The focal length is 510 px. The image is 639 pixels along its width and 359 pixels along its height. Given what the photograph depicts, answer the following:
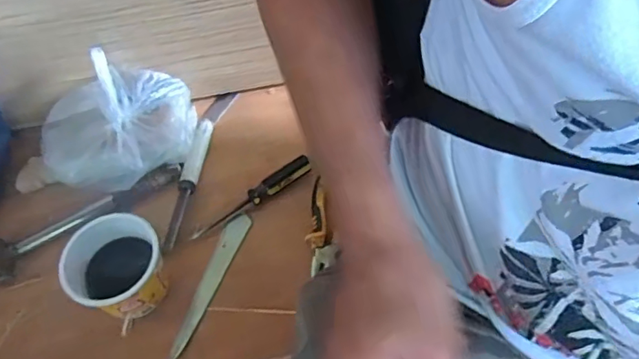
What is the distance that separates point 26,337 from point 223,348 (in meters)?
0.215

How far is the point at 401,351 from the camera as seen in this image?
283 mm

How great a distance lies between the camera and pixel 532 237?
307 mm

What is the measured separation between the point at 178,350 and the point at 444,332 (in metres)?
0.332

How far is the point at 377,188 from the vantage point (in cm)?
30.9

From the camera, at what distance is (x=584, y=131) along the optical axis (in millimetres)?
202

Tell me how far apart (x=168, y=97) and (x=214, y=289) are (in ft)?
0.811

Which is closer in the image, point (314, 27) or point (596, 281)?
point (596, 281)

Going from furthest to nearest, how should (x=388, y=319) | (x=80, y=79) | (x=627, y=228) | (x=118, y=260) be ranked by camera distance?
(x=80, y=79) → (x=118, y=260) → (x=388, y=319) → (x=627, y=228)

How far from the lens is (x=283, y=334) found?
0.537 metres

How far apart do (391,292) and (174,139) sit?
0.405 meters

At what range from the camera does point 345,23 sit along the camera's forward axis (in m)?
0.335

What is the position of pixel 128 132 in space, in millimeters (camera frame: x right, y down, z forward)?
(-226, -55, 601)

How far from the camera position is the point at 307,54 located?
33.7 cm

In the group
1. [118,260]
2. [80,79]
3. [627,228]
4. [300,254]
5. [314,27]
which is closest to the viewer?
[627,228]

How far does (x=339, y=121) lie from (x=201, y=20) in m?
0.383

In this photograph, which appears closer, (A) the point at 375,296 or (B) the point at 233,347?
(A) the point at 375,296

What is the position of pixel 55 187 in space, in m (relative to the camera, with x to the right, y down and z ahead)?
(-0.331, 0.010, 0.638)

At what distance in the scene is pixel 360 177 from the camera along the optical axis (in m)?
0.309

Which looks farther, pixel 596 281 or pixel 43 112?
pixel 43 112

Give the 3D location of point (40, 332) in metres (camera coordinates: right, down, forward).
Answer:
(-0.300, 0.164, 0.548)

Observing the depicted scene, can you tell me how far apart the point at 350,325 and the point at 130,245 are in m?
0.335

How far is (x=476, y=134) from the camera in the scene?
0.307m
